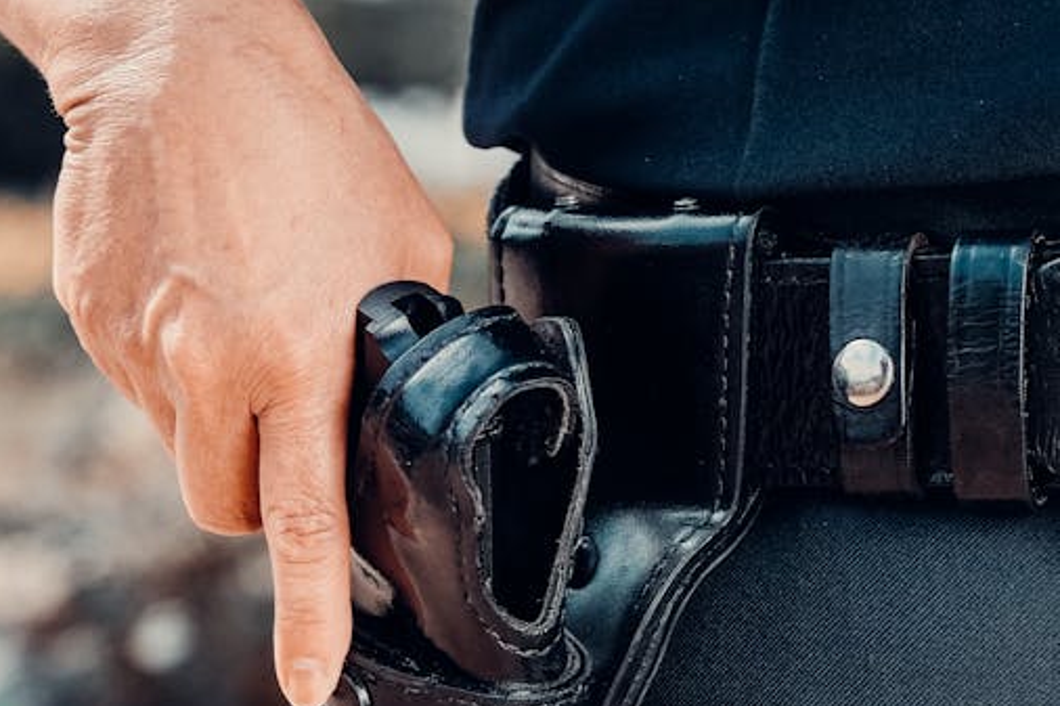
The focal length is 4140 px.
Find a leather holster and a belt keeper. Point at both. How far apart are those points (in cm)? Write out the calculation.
Leather holster: pixel (520, 612), depth: about 98.5 cm
Belt keeper: pixel (987, 369), depth: about 94.6 cm
Gap across the image: about 11.8 cm
Depth gap = 98.5 - 94.6 = 3.9 cm
Total distance = sqrt(gap across the image^2 + depth gap^2) = sqrt(11.8^2 + 3.9^2) = 12.4 cm
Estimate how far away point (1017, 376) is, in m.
0.94
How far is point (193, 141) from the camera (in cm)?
96.5
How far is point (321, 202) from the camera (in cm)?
96.8
